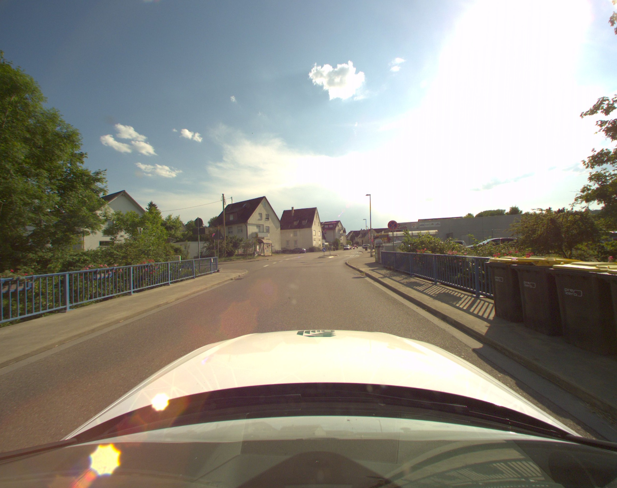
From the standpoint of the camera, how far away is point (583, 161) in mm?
9082

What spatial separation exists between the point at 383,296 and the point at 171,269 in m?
9.11

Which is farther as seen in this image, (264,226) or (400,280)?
(264,226)

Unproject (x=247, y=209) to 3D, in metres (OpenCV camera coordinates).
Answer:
(-13.51, -6.86, 47.94)

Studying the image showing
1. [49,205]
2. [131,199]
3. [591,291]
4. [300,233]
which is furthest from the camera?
[300,233]

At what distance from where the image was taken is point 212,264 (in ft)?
47.0

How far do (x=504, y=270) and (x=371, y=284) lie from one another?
4.87 metres

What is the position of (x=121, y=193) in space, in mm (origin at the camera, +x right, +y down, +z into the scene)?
(-26458, -6693, 31873)

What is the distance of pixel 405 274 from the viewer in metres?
10.0

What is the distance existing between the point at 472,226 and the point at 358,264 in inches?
1052

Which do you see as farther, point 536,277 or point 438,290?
point 438,290

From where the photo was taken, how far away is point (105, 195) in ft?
47.3

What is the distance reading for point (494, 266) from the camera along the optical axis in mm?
4284

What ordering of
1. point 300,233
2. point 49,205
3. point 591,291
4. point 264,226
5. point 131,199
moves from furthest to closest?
point 300,233
point 264,226
point 131,199
point 49,205
point 591,291

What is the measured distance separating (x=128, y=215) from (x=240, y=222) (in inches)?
778

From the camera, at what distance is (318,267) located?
626 inches

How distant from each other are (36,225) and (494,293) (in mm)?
18434

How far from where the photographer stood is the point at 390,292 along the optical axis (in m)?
7.27

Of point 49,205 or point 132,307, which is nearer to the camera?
point 132,307

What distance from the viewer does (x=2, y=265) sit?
10.5 m

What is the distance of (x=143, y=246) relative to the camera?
13.5 metres

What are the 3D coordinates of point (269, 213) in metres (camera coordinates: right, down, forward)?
(-9.32, -6.25, 49.65)

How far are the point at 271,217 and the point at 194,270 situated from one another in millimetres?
38389
